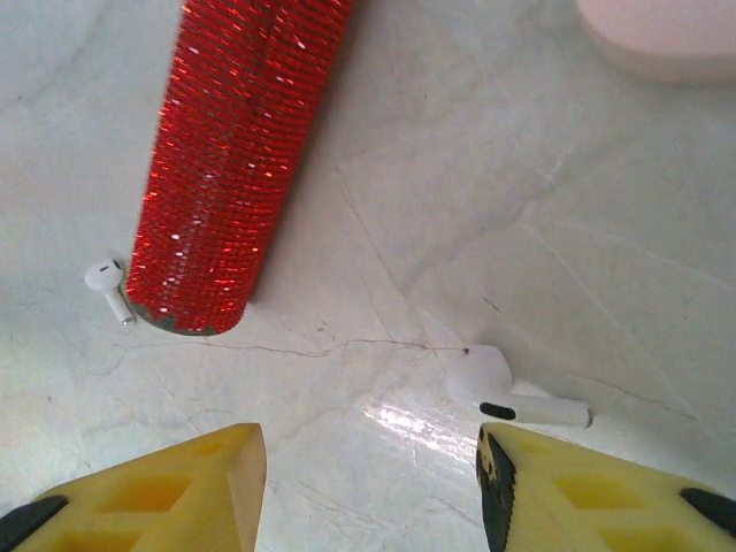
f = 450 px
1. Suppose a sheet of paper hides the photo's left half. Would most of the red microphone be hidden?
Yes.
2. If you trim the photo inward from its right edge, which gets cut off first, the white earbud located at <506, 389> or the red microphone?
The white earbud.
